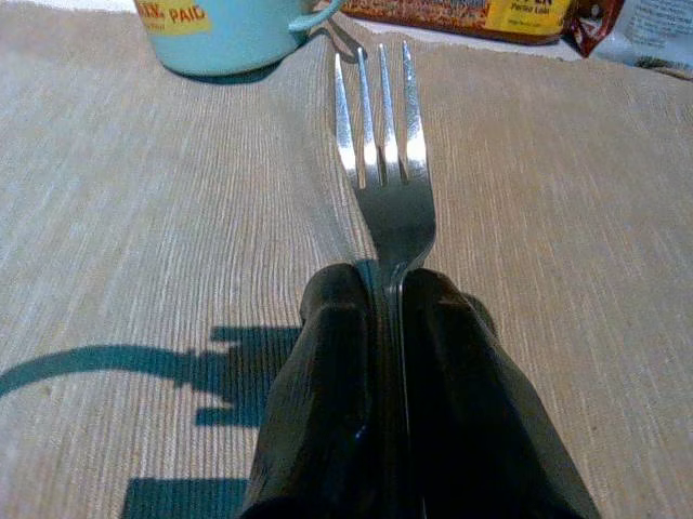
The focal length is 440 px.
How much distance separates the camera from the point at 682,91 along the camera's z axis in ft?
0.74

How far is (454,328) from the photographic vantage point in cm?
7.2

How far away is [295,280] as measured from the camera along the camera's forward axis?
120mm

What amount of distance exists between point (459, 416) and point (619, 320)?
0.08 metres

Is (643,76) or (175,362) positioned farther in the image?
(643,76)

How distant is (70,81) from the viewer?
17.8 centimetres

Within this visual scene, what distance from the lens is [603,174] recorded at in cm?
16.8

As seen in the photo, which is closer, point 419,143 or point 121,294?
point 121,294

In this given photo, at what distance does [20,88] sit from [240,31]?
0.09 meters

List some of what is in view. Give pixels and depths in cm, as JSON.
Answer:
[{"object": "mug", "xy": [218, 31], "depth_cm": 17.1}]

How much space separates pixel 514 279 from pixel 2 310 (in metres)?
0.13

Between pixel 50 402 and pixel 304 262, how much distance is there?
6.7 cm

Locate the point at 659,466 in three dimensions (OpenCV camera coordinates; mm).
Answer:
(67, 45, 93)

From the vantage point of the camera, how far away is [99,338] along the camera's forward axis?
0.11 m

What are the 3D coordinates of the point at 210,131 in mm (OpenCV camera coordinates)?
(-54, -49, 173)

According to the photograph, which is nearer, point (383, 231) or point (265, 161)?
point (383, 231)

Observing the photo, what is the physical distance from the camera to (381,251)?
117mm

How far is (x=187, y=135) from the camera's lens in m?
0.16
